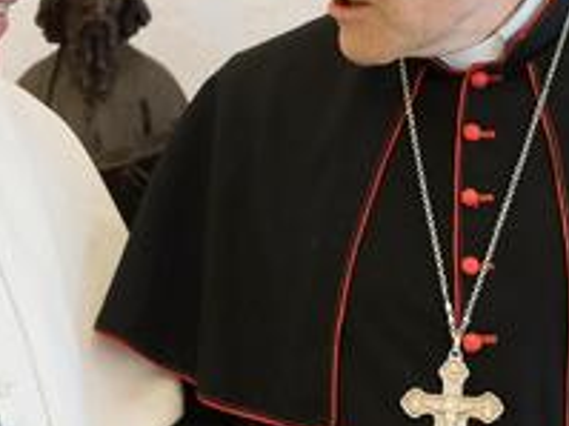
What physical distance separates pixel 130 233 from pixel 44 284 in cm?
25

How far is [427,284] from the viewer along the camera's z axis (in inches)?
83.7

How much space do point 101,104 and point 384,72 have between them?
879 millimetres

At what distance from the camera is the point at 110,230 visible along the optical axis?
2.40 m

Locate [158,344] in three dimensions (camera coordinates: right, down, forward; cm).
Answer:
(-19, 19, 228)

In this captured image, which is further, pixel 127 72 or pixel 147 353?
pixel 127 72

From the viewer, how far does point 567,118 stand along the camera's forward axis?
7.04 ft

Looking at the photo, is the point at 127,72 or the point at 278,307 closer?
the point at 278,307

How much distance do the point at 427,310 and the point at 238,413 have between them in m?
0.32

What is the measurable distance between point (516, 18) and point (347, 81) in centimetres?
27

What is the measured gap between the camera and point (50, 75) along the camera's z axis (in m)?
3.03

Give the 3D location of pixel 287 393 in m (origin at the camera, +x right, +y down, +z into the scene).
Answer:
(0.00, 0.25, 2.16)

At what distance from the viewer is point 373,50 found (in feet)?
6.84

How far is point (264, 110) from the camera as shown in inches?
90.9

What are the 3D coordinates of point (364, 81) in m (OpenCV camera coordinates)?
(0.12, -0.19, 2.27)

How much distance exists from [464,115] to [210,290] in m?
0.45

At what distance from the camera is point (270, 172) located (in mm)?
2267

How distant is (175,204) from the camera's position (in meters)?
2.36

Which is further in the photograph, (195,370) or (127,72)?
(127,72)

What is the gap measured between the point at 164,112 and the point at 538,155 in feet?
3.49

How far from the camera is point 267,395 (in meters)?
2.19
